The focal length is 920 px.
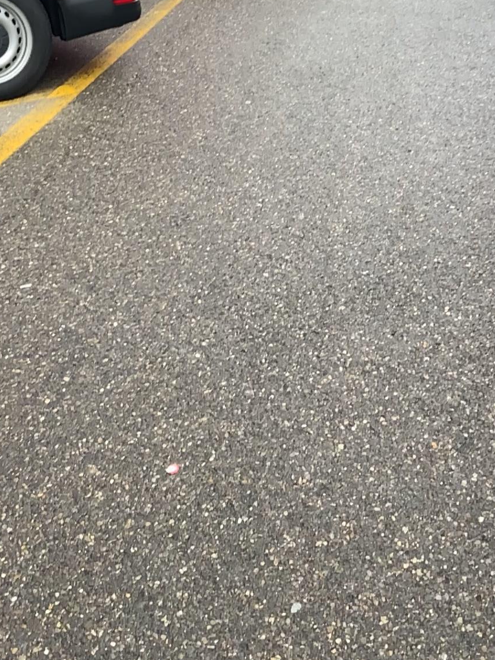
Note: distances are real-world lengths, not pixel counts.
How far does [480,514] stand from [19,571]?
1021 mm

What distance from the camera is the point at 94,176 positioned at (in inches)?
155

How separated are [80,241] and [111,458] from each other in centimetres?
125

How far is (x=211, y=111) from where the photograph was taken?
4554 millimetres

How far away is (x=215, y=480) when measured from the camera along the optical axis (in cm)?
229

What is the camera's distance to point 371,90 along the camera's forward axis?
4755 millimetres

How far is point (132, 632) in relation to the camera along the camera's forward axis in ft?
6.24

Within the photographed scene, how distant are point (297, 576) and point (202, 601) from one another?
0.68ft

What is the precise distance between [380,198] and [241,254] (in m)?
0.74

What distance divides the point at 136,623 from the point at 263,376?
2.94 ft

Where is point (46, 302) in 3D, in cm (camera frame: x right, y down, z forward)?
(-65, -9, 302)

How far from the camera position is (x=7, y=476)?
231 centimetres

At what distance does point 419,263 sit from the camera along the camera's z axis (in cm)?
321

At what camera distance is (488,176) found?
12.7 feet

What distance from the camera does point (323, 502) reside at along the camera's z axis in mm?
2203

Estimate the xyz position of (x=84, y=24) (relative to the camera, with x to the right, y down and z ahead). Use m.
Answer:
(-0.88, -1.65, 4.87)

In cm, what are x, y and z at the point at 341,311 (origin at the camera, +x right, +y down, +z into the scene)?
(30, -6, 294)
